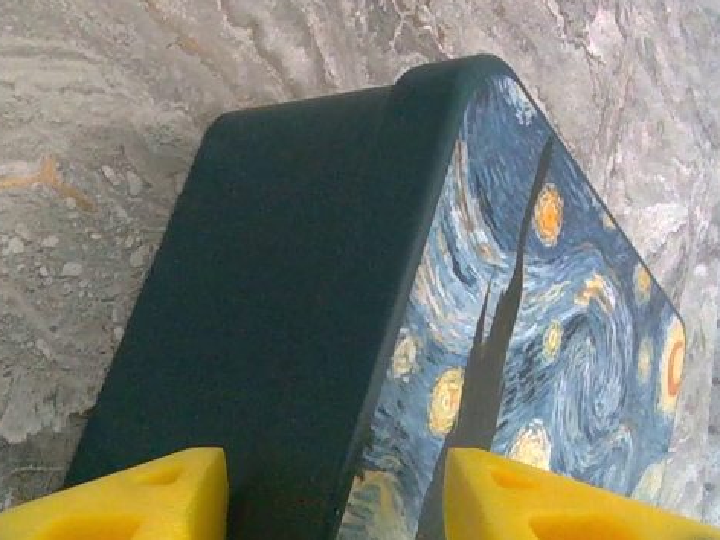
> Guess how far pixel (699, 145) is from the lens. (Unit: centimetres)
approximately 52.9 cm
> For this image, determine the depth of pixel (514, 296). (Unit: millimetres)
approximately 118 mm
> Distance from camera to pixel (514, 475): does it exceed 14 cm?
no
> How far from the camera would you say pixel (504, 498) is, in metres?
approximately 0.075 m
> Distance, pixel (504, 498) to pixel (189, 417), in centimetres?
approximately 5.9 cm
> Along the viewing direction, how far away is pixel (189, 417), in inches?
approximately 4.2 in
